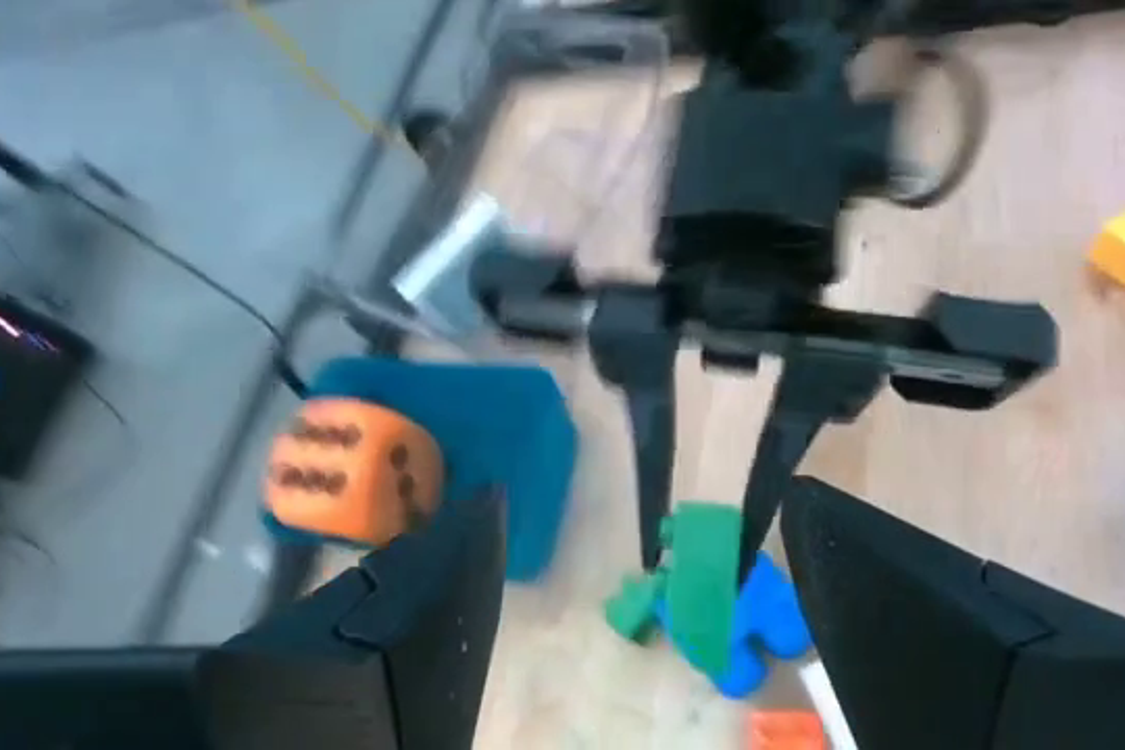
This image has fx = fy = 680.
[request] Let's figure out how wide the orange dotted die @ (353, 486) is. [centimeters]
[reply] 11 cm
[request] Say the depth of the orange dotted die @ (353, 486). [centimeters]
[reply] 39 cm from the camera.
